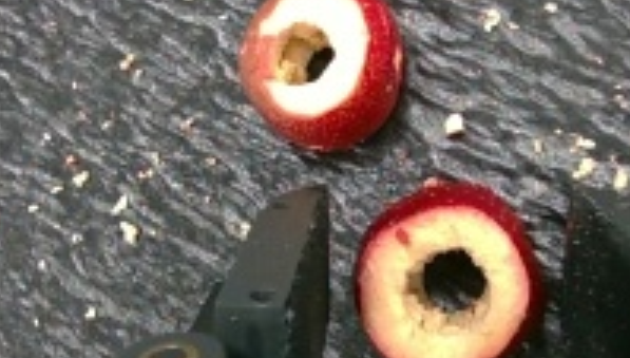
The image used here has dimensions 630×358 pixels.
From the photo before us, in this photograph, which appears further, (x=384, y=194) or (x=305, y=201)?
(x=384, y=194)

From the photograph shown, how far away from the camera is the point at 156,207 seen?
0.457 feet

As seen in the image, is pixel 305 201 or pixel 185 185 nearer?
pixel 305 201

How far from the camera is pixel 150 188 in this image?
5.51 inches

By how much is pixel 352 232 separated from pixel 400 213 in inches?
0.92

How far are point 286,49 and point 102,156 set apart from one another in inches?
1.91

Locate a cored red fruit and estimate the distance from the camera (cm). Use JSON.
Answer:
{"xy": [447, 283], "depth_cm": 11.2}

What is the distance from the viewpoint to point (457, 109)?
0.12m

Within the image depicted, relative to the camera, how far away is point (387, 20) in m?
0.11

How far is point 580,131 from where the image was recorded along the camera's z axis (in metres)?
0.11

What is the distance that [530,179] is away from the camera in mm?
115

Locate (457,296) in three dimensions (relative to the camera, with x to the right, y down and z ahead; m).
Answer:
(0.024, 0.020, 0.113)

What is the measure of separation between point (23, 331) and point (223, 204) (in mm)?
48

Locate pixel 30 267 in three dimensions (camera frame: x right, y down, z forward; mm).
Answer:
(-57, 18, 144)

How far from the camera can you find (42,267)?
14.4 cm

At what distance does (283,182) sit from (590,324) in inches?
2.57

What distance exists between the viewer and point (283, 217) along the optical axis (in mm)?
91
